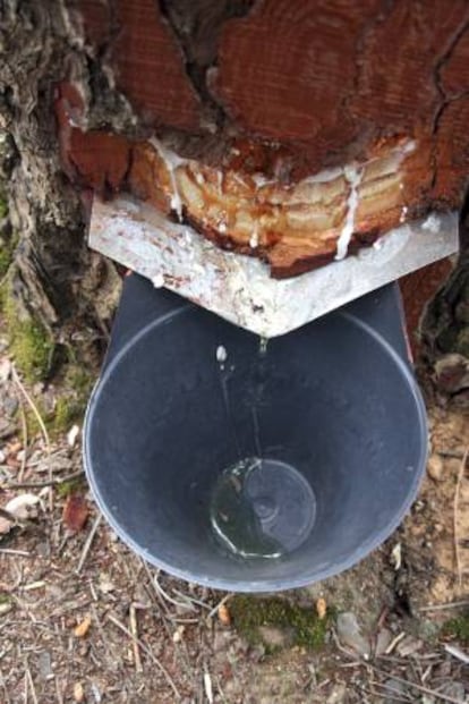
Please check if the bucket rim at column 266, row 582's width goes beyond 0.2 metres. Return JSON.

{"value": false}

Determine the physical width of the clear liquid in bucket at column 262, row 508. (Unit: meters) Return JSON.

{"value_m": 0.061}

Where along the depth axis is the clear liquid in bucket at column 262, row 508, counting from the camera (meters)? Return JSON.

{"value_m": 0.770}

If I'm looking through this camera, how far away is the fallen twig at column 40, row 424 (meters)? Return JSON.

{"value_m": 0.751}

